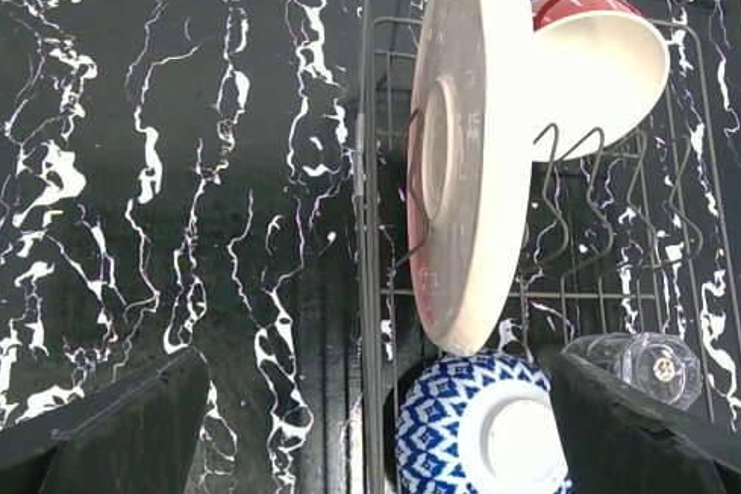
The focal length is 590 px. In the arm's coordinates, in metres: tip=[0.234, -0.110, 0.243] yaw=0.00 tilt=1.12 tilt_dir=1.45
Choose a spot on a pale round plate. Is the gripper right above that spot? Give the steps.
Pale round plate: at (468, 168)
Going straight down, the gripper lands at: (298, 405)
Offset right in the picture ≈ 0.048 m
Offset up in the picture ≈ 0.086 m
Picture right, in the arm's axes = (cos(yaw), sin(yaw)) = (cos(0.00), sin(0.00)) = (1.000, 0.000)
Picture up, in the arm's axes = (-sin(yaw), cos(yaw)) = (0.000, 1.000)
Move = offset right × picture right + offset up × picture up = 0.048 × (1.000, 0.000) + 0.086 × (0.000, 1.000) = (0.048, 0.086) m
Target = tip + move = (0.234, -0.110) + (0.048, 0.086) = (0.282, -0.024) m
Distance to move = √(0.048² + 0.086²) = 0.098 m
Lined up (within 0.02 m)? 0.098 ≥ 0.02, so no
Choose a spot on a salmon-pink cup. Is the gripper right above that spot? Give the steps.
Salmon-pink cup: at (600, 70)
Going straight down, the gripper lands at: (298, 405)
Offset right in the picture ≈ 0.164 m
Offset up in the picture ≈ 0.198 m
Picture right, in the arm's axes = (cos(yaw), sin(yaw)) = (cos(0.00), sin(0.00)) = (1.000, 0.000)
Picture up, in the arm's axes = (-sin(yaw), cos(yaw)) = (0.000, 1.000)
Move = offset right × picture right + offset up × picture up = 0.164 × (1.000, 0.000) + 0.198 × (0.000, 1.000) = (0.164, 0.198) m
Target = tip + move = (0.234, -0.110) + (0.164, 0.198) = (0.398, 0.088) m
Distance to move = √(0.164² + 0.198²) = 0.257 m
Lined up (within 0.02 m)? 0.257 ≥ 0.02, so no
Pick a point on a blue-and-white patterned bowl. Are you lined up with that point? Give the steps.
Blue-and-white patterned bowl: at (479, 446)
Going straight down, the gripper lands at: (298, 405)
Offset right in the picture ≈ 0.090 m
Offset up in the picture ≈ -0.023 m
Picture right, in the arm's axes = (cos(yaw), sin(yaw)) = (cos(0.00), sin(0.00)) = (1.000, 0.000)
Picture up, in the arm's axes = (-sin(yaw), cos(yaw)) = (0.000, 1.000)
Move = offset right × picture right + offset up × picture up = 0.090 × (1.000, 0.000) + (-0.023) × (0.000, 1.000) = (0.090, -0.023) m
Target = tip + move = (0.234, -0.110) + (0.090, -0.023) = (0.324, -0.133) m
Distance to move = √(0.090² + (-0.023)²) = 0.093 m
Lined up (within 0.02 m)? 0.093 ≥ 0.02, so no
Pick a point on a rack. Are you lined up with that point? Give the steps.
Rack: at (631, 246)
Going straight down, the gripper lands at: (298, 405)
Offset right in the picture ≈ 0.248 m
Offset up in the picture ≈ 0.124 m
Picture right, in the arm's axes = (cos(yaw), sin(yaw)) = (cos(0.00), sin(0.00)) = (1.000, 0.000)
Picture up, in the arm's axes = (-sin(yaw), cos(yaw)) = (0.000, 1.000)
Move = offset right × picture right + offset up × picture up = 0.248 × (1.000, 0.000) + 0.124 × (0.000, 1.000) = (0.248, 0.124) m
Target = tip + move = (0.234, -0.110) + (0.248, 0.124) = (0.482, 0.014) m
Distance to move = √(0.248² + 0.124²) = 0.277 m
Lined up (within 0.02 m)? 0.277 ≥ 0.02, so no
